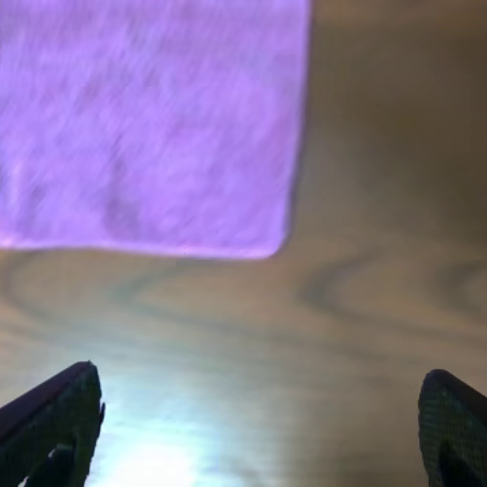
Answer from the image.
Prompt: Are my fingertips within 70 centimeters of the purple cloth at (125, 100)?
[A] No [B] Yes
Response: B

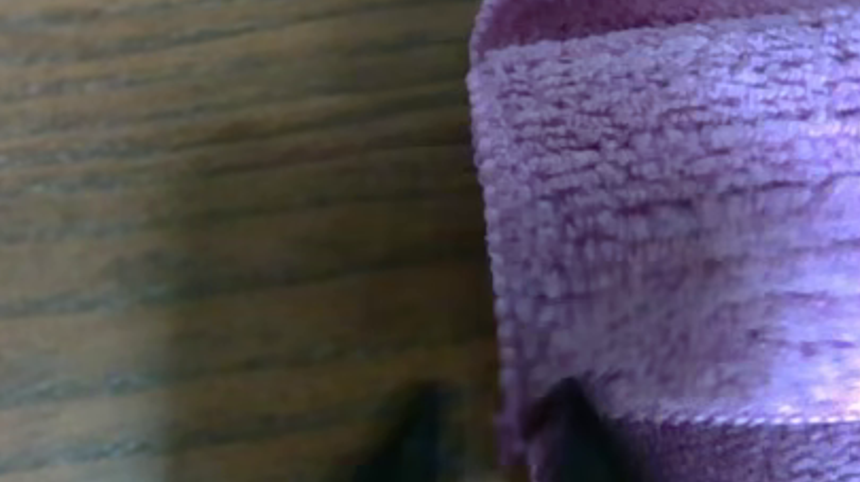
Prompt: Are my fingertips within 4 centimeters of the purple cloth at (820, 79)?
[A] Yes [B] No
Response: B

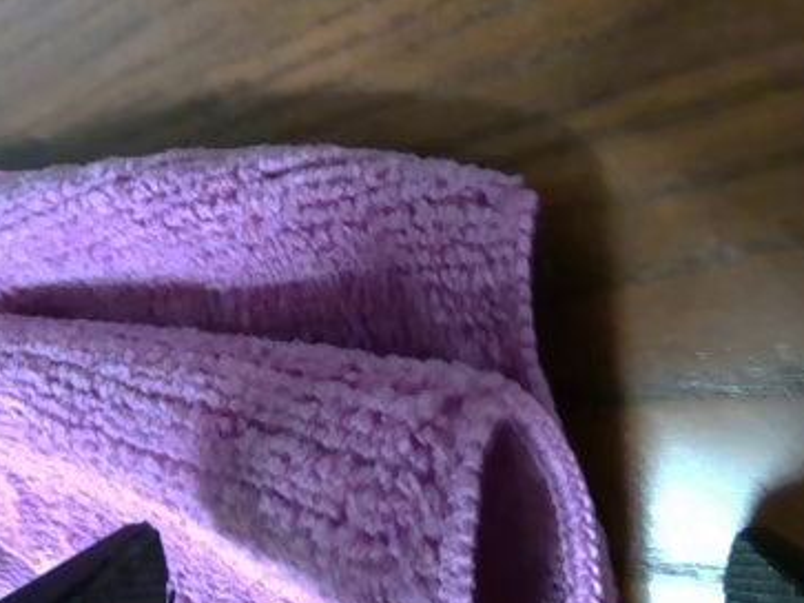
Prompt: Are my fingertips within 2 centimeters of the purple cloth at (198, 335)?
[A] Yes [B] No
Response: B

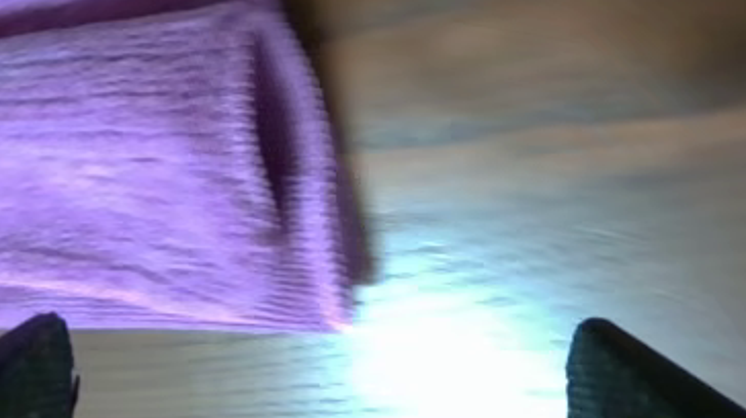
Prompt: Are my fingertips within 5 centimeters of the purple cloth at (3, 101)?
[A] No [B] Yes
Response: A

